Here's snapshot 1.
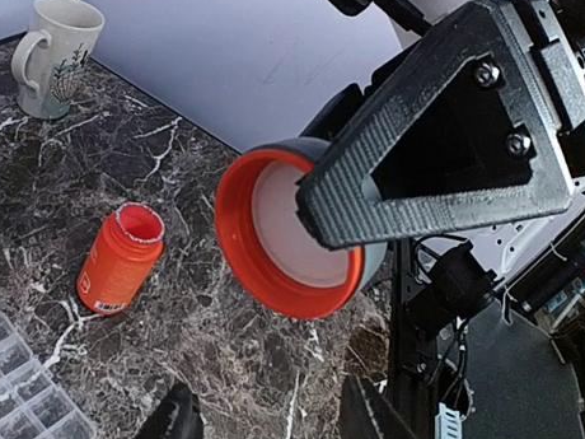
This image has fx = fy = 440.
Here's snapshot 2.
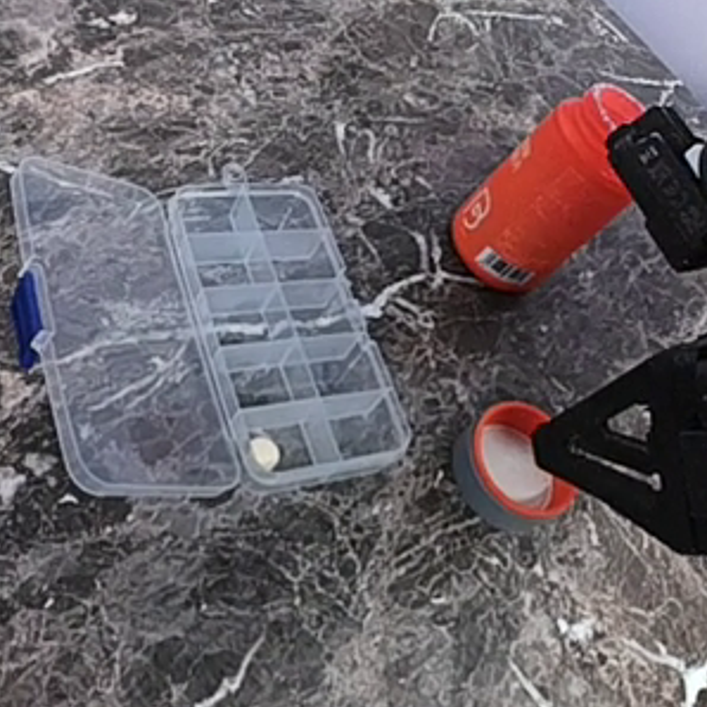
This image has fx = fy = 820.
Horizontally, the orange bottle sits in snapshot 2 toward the right.
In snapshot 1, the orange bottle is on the left.
